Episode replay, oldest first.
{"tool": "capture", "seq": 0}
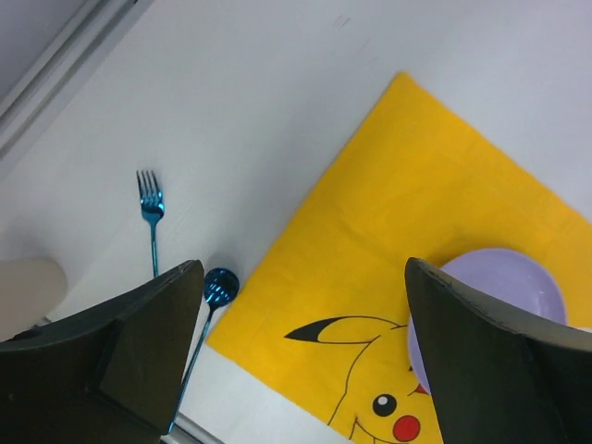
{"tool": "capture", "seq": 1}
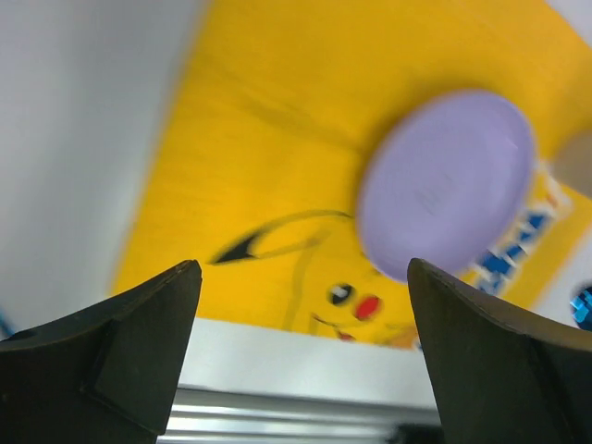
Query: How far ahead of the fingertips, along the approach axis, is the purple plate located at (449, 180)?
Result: Estimated 17.8 cm.
